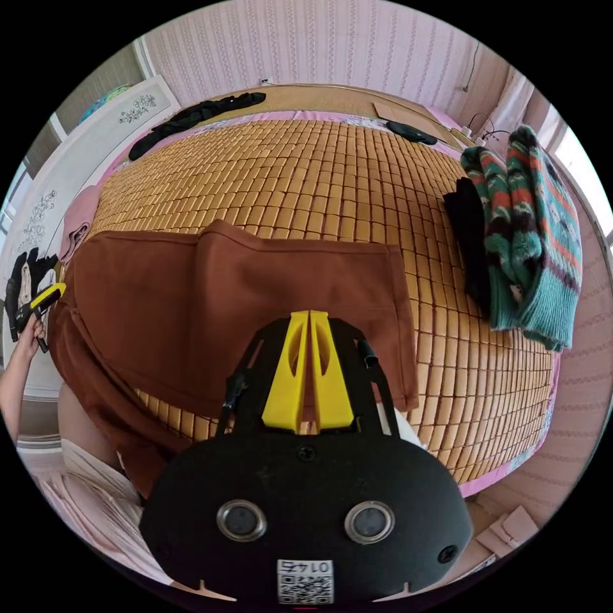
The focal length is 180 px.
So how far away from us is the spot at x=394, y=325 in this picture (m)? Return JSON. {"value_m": 0.185}
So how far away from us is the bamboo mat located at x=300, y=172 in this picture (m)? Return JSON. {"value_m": 0.251}
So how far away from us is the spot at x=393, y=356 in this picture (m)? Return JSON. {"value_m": 0.177}
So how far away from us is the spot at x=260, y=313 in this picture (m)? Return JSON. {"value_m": 0.188}
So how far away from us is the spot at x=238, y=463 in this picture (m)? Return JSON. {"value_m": 0.040}
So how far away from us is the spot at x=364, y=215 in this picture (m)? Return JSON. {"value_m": 0.225}
